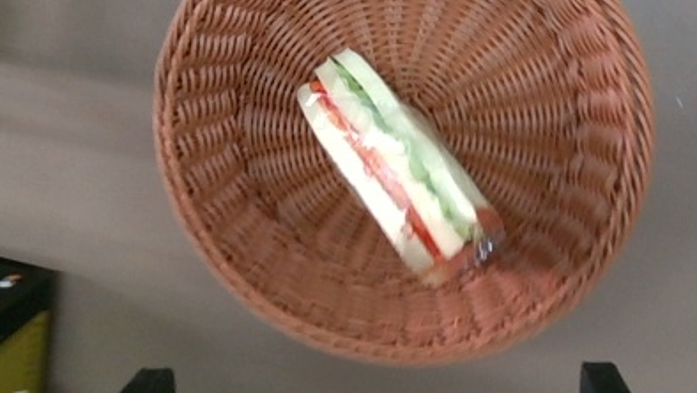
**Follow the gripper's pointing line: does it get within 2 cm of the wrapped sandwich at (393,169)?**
Yep.

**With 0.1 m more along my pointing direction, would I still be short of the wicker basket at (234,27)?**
Yep.

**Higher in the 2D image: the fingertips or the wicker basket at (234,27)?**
In the 2D image, the wicker basket at (234,27) appears higher than the fingertips.

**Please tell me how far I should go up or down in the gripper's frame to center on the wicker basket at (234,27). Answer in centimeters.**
Move the gripper 6.7 cm up.

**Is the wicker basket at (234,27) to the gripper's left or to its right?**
From what I can see, left.

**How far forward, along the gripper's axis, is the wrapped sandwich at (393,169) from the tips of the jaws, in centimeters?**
21.3 cm ahead.

